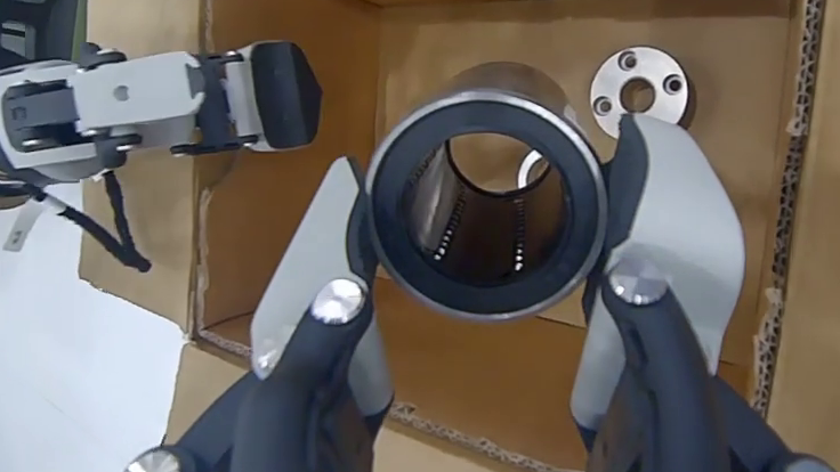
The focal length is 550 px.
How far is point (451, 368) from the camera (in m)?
0.28
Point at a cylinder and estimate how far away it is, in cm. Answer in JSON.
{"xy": [479, 227], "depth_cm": 13.9}
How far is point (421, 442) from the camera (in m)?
0.23
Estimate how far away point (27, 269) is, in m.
2.04
